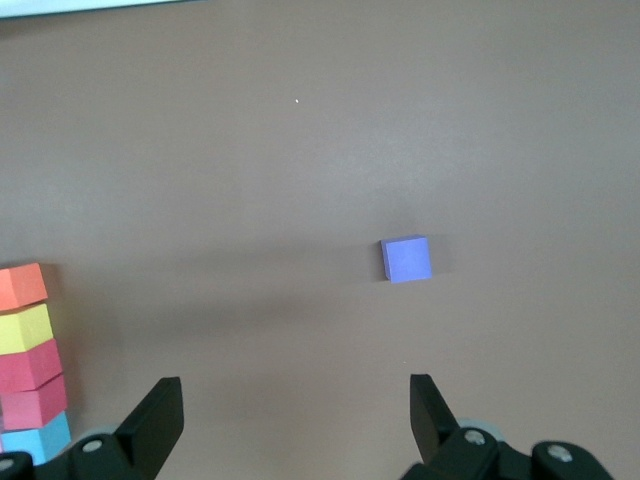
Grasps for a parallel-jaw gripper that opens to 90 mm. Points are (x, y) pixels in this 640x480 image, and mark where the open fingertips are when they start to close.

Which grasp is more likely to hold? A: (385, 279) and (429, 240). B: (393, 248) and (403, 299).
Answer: A

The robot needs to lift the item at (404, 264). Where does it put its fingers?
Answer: [[379, 261], [431, 253]]

